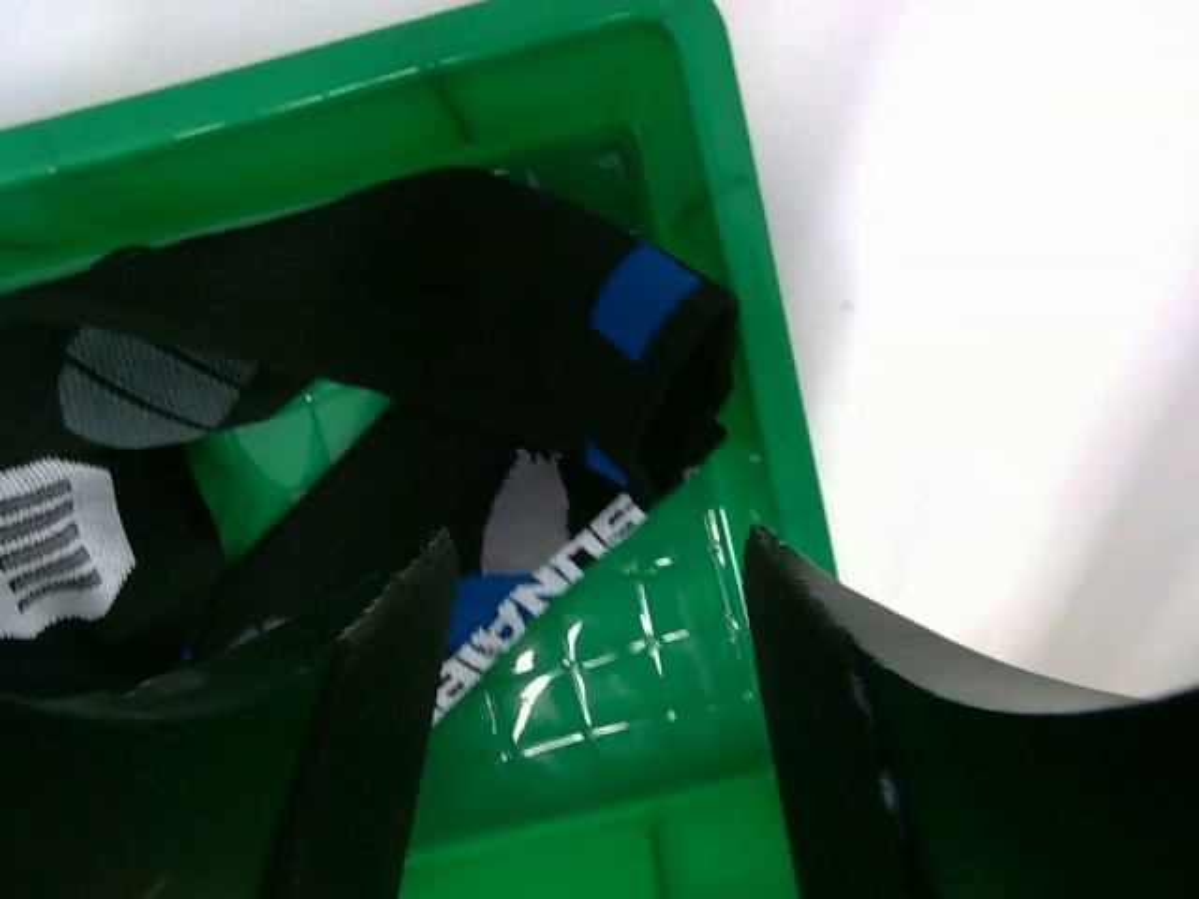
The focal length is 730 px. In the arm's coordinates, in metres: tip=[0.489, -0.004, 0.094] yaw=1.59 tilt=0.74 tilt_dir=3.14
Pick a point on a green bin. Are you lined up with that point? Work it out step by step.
Green bin: pixel (750, 225)
Going straight down, the gripper lands at: (594, 483)
Gap right in the picture ≈ 0.036 m
Gap up in the picture ≈ 0.066 m
Picture right, in the arm's axes = (cos(yaw), sin(yaw)) = (cos(1.59), sin(1.59)) = (-0.019, 1.000)
Picture up, in the arm's axes = (-sin(yaw), cos(yaw)) = (-1.000, -0.019)
Move = gap right · picture right + gap up · picture up = 0.036 · (-0.019, 1.000) + 0.066 · (-1.000, -0.019) = (-0.067, 0.035) m
New position = tip + move = (0.489, -0.004) + (-0.067, 0.035) = (0.422, 0.031) m
Length of the move = √((-0.067)² + 0.035²) = 0.076 m
Lined up (within 0.02 m)? 0.076 ≥ 0.02, so no
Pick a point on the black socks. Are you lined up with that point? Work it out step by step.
Black socks: pixel (413, 281)
Going straight down, the gripper lands at: (594, 483)
Gap right in the picture ≈ -0.046 m
Gap up in the picture ≈ 0.056 m
Picture right, in the arm's axes = (cos(yaw), sin(yaw)) = (cos(1.59), sin(1.59)) = (-0.019, 1.000)
Picture up, in the arm's axes = (-sin(yaw), cos(yaw)) = (-1.000, -0.019)
Move = gap right · picture right + gap up · picture up = -0.046 · (-0.019, 1.000) + 0.056 · (-1.000, -0.019) = (-0.055, -0.047) m
New position = tip + move = (0.489, -0.004) + (-0.055, -0.047) = (0.434, -0.051) m
Length of the move = √((-0.055)² + (-0.047)²) = 0.072 m
Lined up (within 0.02 m)? 0.072 ≥ 0.02, so no
